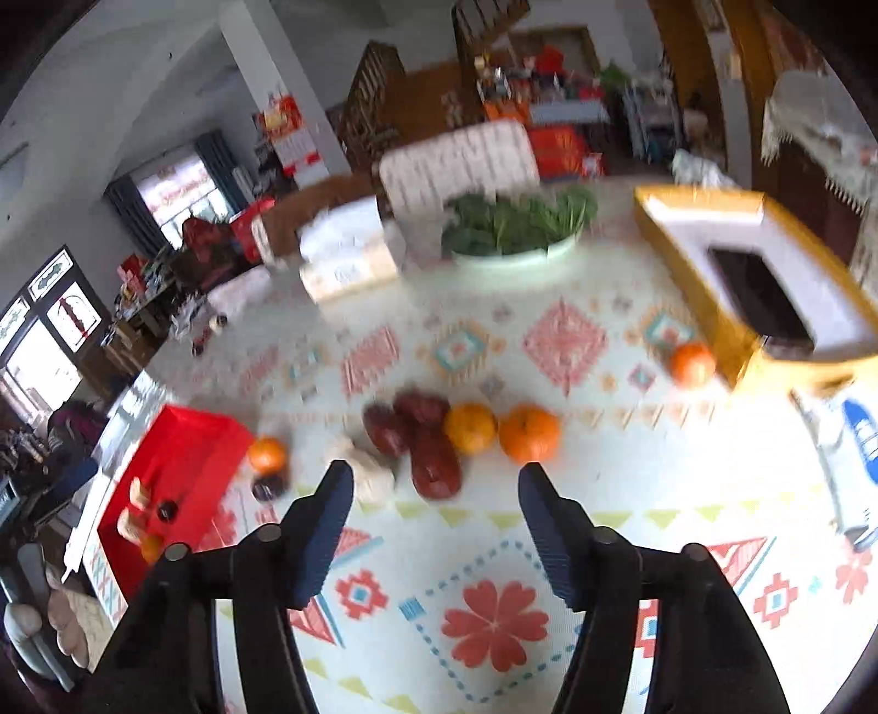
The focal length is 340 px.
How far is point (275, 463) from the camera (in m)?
0.252
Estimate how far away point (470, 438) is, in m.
0.202
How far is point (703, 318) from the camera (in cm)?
20.3
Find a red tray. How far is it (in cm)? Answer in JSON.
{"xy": [190, 452], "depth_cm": 33.3}
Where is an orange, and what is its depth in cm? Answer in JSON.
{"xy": [471, 425], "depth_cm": 20.3}
